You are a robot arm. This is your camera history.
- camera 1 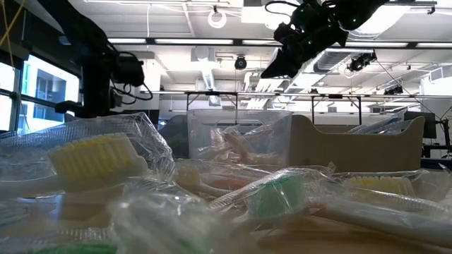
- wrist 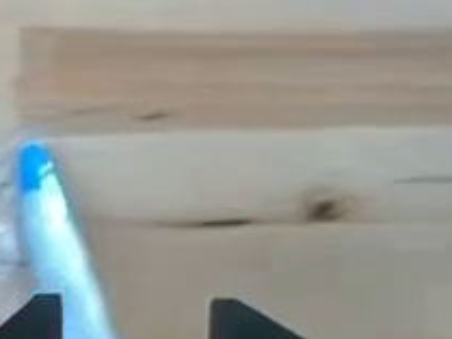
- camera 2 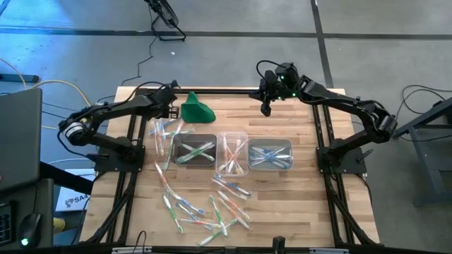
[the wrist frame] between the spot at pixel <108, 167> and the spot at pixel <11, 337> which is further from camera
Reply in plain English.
The spot at pixel <108, 167>, it's more distant.

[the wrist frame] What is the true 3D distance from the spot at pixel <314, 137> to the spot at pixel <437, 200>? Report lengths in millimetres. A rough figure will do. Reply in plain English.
Approximately 27 mm.

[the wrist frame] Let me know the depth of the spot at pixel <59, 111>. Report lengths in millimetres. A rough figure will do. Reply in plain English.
The camera is 154 mm from the spot at pixel <59, 111>.

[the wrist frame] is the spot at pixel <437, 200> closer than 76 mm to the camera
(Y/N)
N

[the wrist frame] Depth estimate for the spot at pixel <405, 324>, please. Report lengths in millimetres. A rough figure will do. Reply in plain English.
Roughly 149 mm.

